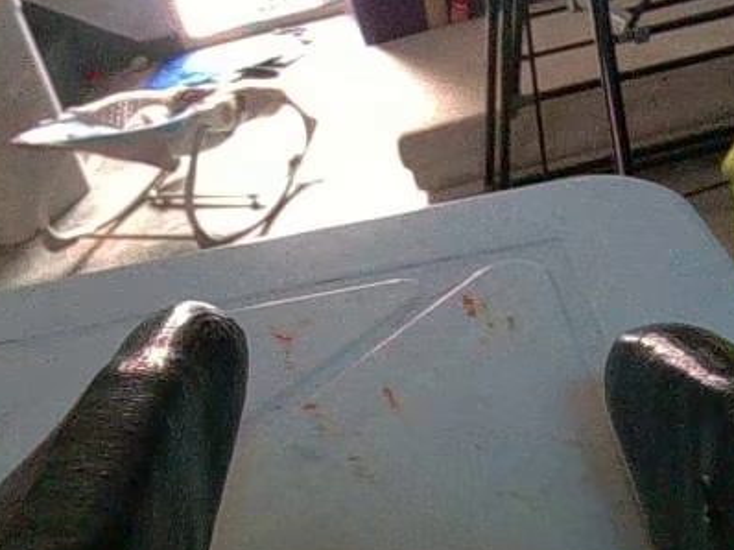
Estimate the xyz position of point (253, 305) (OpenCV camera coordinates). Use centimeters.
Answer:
(-2.3, 0.6, 15.3)

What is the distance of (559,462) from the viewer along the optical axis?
107 millimetres

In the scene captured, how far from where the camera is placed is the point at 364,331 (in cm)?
13.8

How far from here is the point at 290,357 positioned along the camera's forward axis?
5.40 inches

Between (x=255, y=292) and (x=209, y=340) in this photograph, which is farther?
(x=255, y=292)

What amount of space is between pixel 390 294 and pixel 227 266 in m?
0.04

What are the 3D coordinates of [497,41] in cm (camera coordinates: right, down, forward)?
(19.1, -34.1, 110.3)

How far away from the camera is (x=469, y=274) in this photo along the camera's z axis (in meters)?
0.15

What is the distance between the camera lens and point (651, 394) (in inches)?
3.37

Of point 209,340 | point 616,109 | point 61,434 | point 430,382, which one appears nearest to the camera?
point 61,434

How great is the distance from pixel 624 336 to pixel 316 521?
51 millimetres

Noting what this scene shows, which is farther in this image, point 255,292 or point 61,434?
point 255,292

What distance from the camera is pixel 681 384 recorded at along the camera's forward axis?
8.0 cm

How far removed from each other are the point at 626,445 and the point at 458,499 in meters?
0.03

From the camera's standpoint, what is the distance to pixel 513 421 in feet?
0.38

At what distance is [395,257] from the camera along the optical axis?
0.16 metres

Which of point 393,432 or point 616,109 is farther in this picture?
point 616,109

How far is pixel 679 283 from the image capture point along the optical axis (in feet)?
0.43

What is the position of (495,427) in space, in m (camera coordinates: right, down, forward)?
(0.020, 0.024, 0.114)

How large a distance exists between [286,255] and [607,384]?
87 millimetres

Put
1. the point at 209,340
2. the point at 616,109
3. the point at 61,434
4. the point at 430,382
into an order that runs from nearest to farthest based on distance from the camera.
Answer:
the point at 61,434
the point at 209,340
the point at 430,382
the point at 616,109
